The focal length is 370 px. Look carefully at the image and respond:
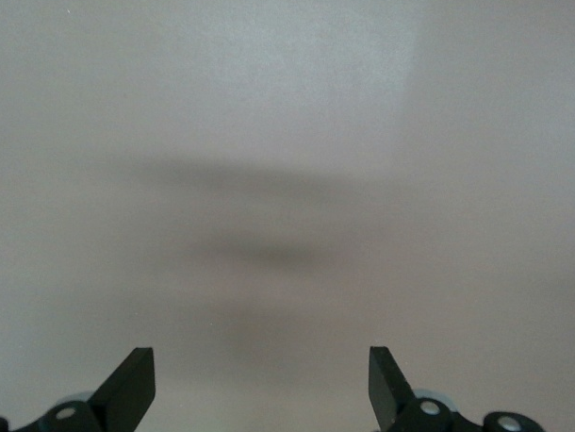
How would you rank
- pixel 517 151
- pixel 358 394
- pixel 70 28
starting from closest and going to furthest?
pixel 70 28, pixel 517 151, pixel 358 394

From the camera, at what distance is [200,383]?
53.3 cm

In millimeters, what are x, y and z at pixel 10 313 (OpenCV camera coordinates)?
(-379, 134, 494)

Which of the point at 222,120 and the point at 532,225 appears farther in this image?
the point at 532,225

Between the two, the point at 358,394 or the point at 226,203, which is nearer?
the point at 226,203

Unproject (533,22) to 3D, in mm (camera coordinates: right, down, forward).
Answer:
(271, -213, 400)

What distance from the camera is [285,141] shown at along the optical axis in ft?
1.423

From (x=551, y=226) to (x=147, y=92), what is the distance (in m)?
0.530

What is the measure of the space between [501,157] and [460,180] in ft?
0.178

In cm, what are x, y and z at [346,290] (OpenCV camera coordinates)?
(7.9, 10.1, 49.3)

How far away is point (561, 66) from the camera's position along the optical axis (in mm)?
414

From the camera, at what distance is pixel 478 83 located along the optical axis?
1.371ft

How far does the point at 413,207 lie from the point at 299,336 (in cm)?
23.5

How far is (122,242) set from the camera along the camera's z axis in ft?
1.533

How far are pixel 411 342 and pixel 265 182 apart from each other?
309 mm

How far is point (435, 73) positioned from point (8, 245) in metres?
0.566

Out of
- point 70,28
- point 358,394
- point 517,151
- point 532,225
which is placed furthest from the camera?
point 358,394

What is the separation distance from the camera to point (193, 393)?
0.537m

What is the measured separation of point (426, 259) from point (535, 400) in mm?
307

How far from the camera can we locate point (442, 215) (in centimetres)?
46.4

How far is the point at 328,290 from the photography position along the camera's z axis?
0.492 m

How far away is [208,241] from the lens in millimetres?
469

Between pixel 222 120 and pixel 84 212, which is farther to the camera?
pixel 84 212
